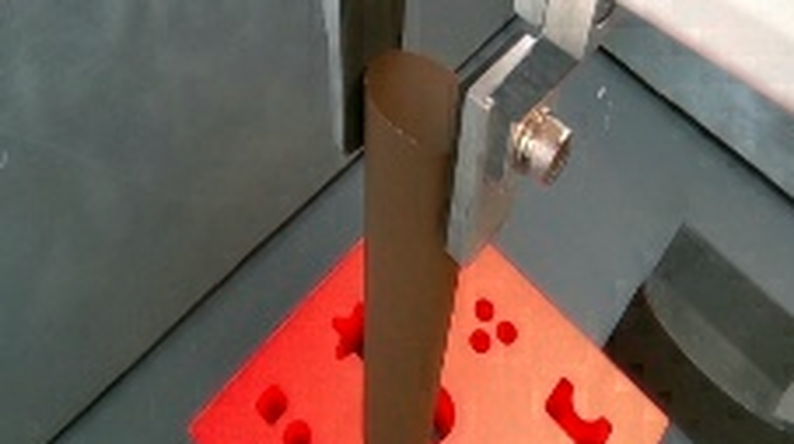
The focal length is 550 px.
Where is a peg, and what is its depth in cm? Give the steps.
Position in the image: (400, 288)
Edge pixels: (365, 269), (456, 269)
Size in pixels = 456 - 365 = 91 px
Real size ≈ 3.0 cm
Depth = focal length · real size / size in pixels = 550 · 3.0 / 91 = 18.1 cm
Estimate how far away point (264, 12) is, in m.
0.45
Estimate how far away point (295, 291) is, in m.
0.46
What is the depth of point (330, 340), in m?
0.38
